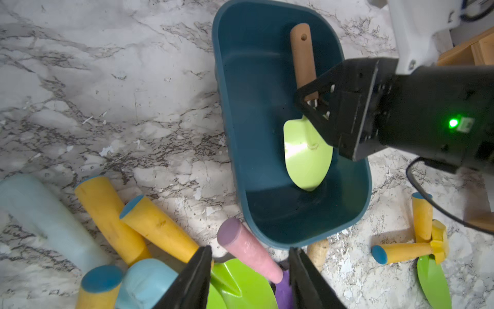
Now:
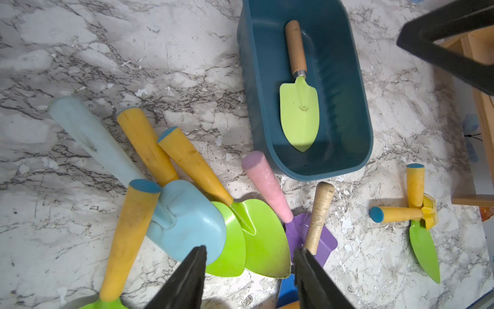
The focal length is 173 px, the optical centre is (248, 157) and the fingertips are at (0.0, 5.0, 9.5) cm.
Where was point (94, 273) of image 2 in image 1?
out of view
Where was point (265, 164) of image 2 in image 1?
[243, 237]
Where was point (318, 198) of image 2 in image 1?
[311, 253]
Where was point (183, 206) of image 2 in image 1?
[151, 291]
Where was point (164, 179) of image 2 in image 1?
[129, 259]
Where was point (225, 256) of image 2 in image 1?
out of view
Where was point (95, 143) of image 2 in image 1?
[45, 230]
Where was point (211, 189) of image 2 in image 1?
[185, 258]
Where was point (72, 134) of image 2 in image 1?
[20, 220]
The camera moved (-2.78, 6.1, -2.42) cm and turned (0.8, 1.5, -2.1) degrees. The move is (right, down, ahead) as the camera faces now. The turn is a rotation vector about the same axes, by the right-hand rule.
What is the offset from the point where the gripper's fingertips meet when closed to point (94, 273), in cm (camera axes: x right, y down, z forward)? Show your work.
Same point in image 1: out of view, so can't triangulate
Estimated depth ≈ 16.7 cm
Right of the camera ≈ -15.0 cm
Down from the camera ≈ 10.5 cm
From the fingertips = (right, down, depth) − fingertips = (-15.0, 10.5, 16.7) − (0.0, 5.0, 9.5) = (-15.0, 5.5, 7.2) cm
Would the fingertips close on that exact spot? no
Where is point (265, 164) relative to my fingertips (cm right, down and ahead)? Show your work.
Same point in image 1: (243, 237)
Lens distortion: small
Corrected for the turn = (243, 237) rotated by (-0.8, -1.5, 2.1) degrees = (235, 240)
Disparity in y = 240 − 164 = 76 px
Pixels from centre = 240 − 157 = 83 px
Depth = (focal length × move down − pixels from centre × move ahead) ÷ disparity = (173 × 6.1 − 83 × (-2.42)) ÷ 76 = (1055.3 − (-200.86)) ÷ 76 = 1256.16 ÷ 76 = 16.5 cm
Right of the camera = (x − centre x) × depth ÷ focal length = (265 − 248) × 16.5 ÷ 173 = 1.6 cm
Down from the camera = (y − centre y) × depth ÷ focal length = (164 − 157) × 16.5 ÷ 173 = 0.7 cm
From the fingertips = (right, down, depth) − fingertips = (1.6, 0.7, 16.5) − (0.0, 5.0, 9.5) = (1.6, -4.3, 7.0) cm
Would the fingertips close on that exact spot? no
